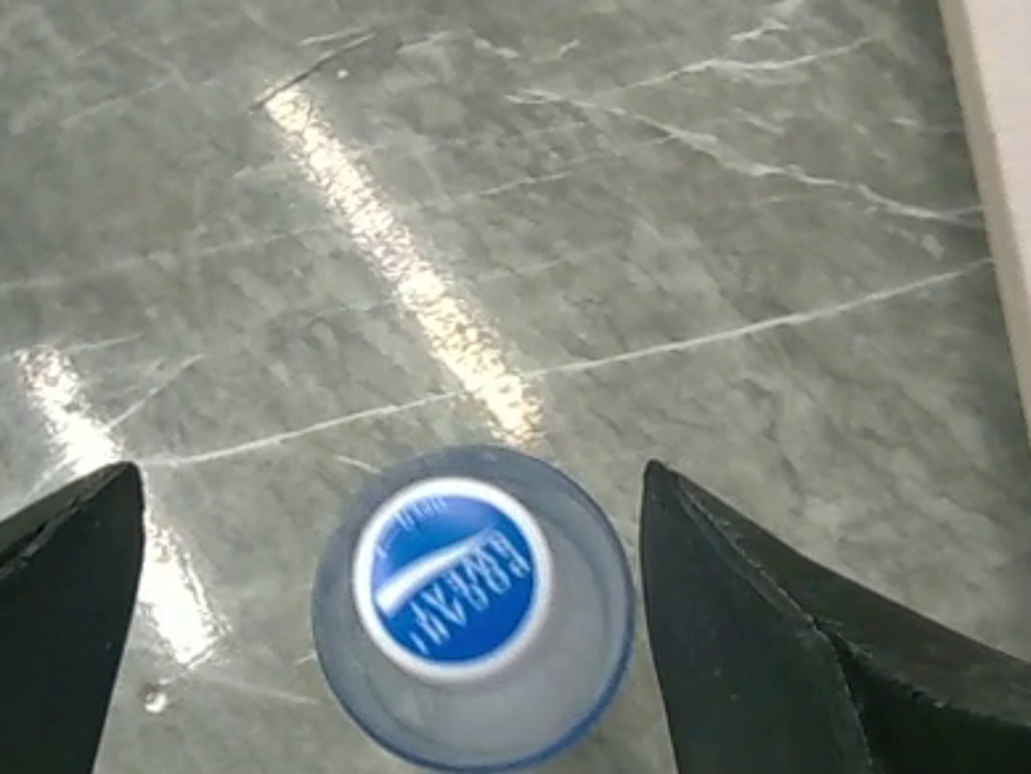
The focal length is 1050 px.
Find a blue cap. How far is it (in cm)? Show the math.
Pixel: (451, 565)
Edges: (453, 478), (453, 679)
Size in pixels = 679 − 478 = 201 px
Physical size ≈ 2.9 cm
Depth = focal length × physical size / size in pixels = 1050 × 2.9 / 201 = 15.1 cm
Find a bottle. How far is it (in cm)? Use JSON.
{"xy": [475, 616], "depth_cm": 14.9}
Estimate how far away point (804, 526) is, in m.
0.348
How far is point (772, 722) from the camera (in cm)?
8.9
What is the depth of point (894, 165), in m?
0.381
